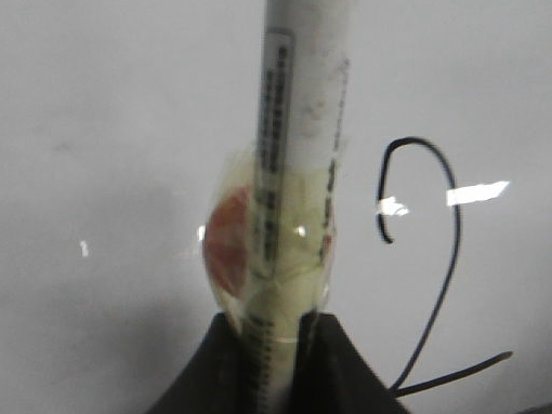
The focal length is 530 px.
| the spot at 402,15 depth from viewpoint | 7.7 inches |
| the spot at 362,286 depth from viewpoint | 7.6 inches |
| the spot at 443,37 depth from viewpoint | 8.0 inches |
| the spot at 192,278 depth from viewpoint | 6.6 inches |
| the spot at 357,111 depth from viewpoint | 7.4 inches |
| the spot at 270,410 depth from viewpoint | 4.2 inches |
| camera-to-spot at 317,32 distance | 3.1 inches |
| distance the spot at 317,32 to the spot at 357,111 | 4.4 inches |
